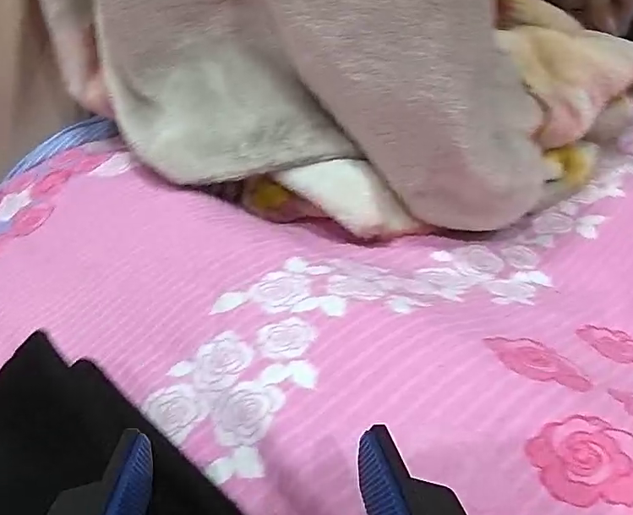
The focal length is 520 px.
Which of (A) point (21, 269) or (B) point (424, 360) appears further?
(A) point (21, 269)

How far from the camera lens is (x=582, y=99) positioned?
0.269 m

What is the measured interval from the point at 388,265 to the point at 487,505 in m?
0.143

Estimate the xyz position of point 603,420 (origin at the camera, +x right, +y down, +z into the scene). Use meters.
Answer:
(0.088, 0.046, 0.134)

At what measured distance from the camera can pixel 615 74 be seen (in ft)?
0.876

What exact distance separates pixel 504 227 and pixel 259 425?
185 mm

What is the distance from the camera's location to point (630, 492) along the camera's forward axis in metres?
0.111

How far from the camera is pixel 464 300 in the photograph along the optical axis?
0.217 metres

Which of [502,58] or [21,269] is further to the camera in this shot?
[21,269]

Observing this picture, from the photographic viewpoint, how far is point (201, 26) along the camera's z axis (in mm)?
277

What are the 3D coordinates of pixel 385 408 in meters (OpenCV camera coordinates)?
(0.022, 0.045, 0.153)

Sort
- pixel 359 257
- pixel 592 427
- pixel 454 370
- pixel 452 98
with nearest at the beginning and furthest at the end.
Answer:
pixel 592 427, pixel 454 370, pixel 452 98, pixel 359 257

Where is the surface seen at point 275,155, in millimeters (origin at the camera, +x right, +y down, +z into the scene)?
(-21, -56, 283)

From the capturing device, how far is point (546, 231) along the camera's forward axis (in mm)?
271

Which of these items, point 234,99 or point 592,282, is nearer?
point 592,282

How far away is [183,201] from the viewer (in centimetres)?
28.6

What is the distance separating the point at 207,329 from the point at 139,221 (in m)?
0.110

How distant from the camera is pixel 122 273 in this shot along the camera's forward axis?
0.809 feet

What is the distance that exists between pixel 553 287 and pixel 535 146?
7.9 cm

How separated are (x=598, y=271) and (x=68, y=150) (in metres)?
0.384

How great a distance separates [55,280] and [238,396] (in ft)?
0.497

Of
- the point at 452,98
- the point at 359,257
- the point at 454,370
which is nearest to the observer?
the point at 454,370

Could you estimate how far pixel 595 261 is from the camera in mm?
244
